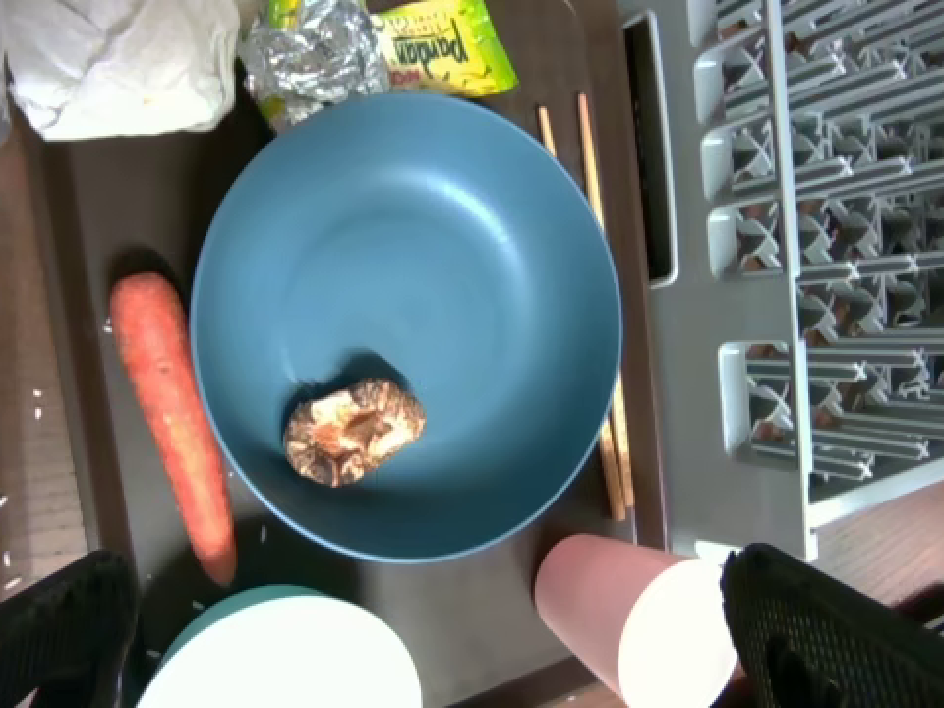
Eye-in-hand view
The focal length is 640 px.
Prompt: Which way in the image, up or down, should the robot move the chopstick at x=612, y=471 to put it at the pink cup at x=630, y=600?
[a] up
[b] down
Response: [b]

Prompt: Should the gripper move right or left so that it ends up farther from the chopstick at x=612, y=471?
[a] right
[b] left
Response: [b]

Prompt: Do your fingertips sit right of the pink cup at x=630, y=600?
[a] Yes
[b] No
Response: [b]

